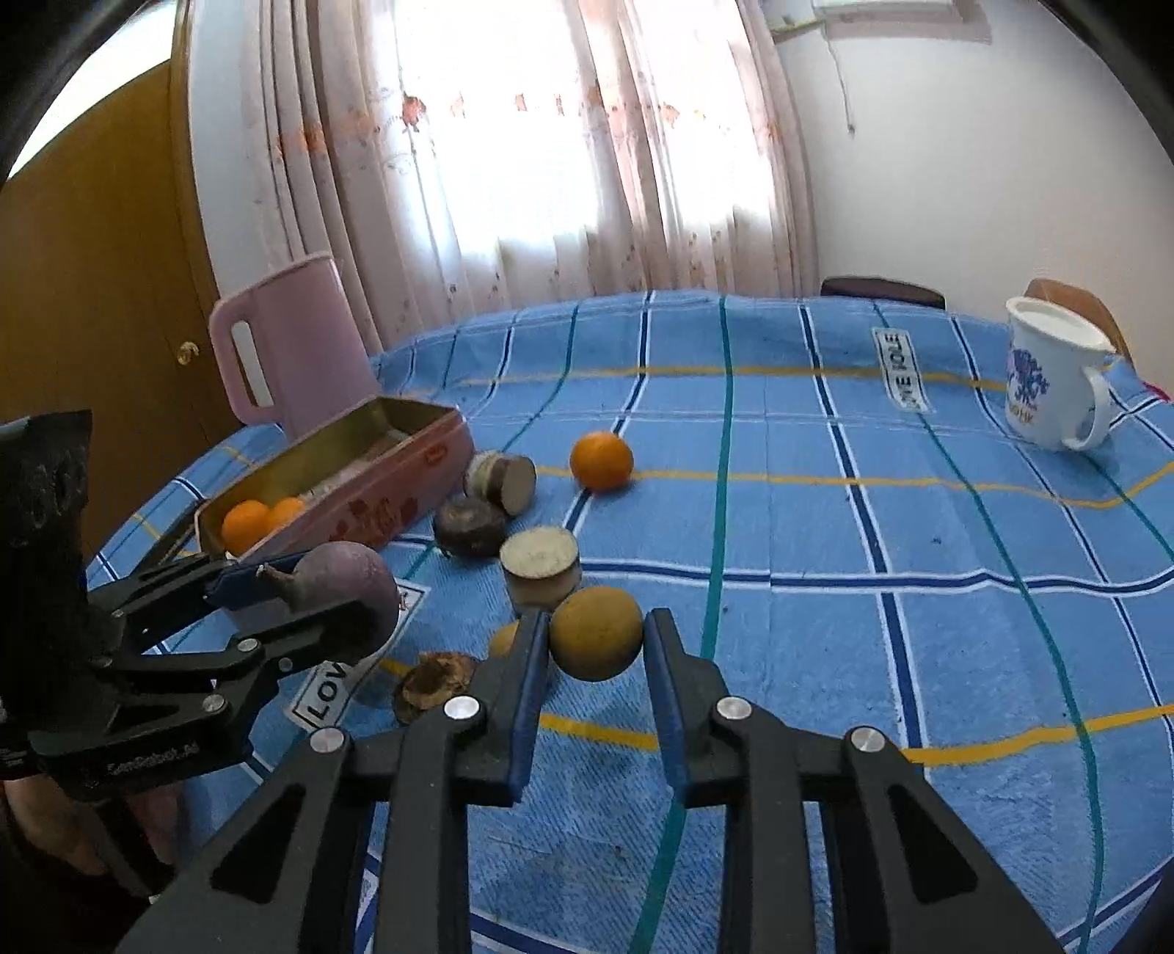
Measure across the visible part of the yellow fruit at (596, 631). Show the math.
True size ≈ 2.6 cm
Opposite edges: (596, 585), (596, 681)
Size in pixels = 681 - 585 = 96 px
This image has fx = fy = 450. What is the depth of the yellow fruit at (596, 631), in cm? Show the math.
Depth = focal length * true size / size in pixels = 450 * 2.6 / 96 = 12.2 cm
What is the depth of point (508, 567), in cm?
17.6
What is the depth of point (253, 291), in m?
0.356
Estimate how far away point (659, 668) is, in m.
0.093
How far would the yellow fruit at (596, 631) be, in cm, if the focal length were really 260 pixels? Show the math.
Depth = focal length * true size / size in pixels = 260 * 2.6 / 96 = 7.0 cm
